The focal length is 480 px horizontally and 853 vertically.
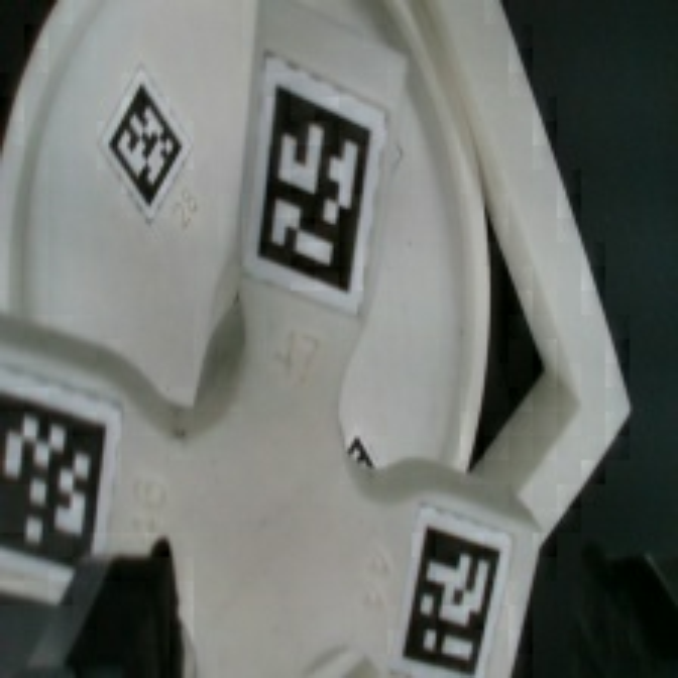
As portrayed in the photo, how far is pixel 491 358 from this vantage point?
9.28 inches

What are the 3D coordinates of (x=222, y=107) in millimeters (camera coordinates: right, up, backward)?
(-49, 52, -194)

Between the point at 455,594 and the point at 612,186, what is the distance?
17.6 centimetres

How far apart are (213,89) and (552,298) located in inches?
5.93

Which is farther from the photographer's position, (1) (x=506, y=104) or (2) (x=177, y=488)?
(1) (x=506, y=104)

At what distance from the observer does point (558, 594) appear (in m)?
0.26

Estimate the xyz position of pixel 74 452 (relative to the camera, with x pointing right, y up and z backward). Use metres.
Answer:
(-0.053, -0.013, -0.095)

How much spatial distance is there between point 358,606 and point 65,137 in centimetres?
15.4

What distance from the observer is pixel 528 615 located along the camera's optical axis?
26.1cm

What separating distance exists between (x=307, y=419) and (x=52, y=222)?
141 mm

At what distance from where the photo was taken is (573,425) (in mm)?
218

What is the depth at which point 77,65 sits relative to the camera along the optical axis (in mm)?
181

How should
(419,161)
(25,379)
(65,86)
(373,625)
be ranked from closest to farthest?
(25,379) → (373,625) → (65,86) → (419,161)

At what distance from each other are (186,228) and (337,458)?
0.394 ft

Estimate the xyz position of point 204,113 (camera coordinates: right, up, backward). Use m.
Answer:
(-0.056, 0.050, -0.193)

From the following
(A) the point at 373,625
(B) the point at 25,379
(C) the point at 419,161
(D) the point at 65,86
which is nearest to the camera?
(B) the point at 25,379

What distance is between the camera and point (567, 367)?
0.22m

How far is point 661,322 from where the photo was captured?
251 mm

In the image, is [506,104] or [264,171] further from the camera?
[506,104]

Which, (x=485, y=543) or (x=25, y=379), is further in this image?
(x=485, y=543)

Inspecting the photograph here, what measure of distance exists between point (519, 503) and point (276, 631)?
2.44 inches

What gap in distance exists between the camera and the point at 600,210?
0.773 feet

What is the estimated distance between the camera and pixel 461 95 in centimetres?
19.6
